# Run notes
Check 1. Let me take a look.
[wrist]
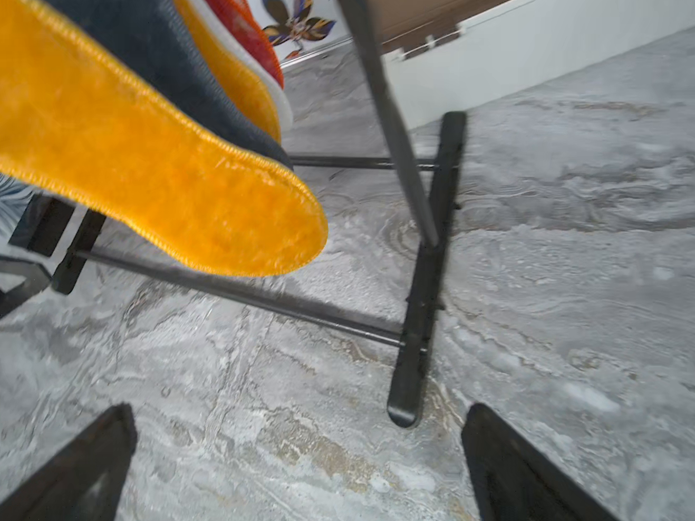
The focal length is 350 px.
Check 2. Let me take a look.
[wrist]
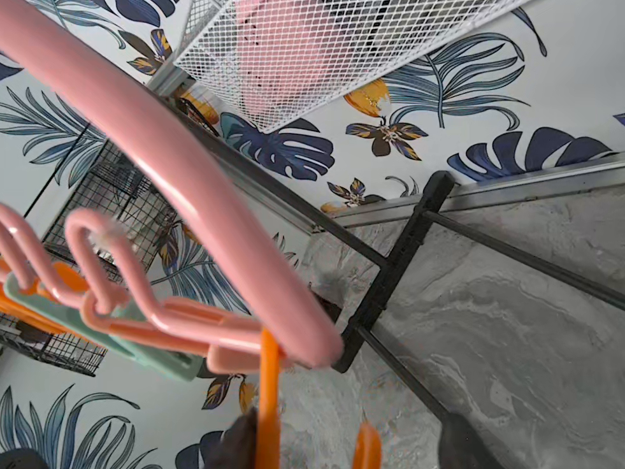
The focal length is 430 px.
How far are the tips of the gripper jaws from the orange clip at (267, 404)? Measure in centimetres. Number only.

2.2

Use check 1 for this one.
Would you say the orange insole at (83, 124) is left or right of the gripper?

left

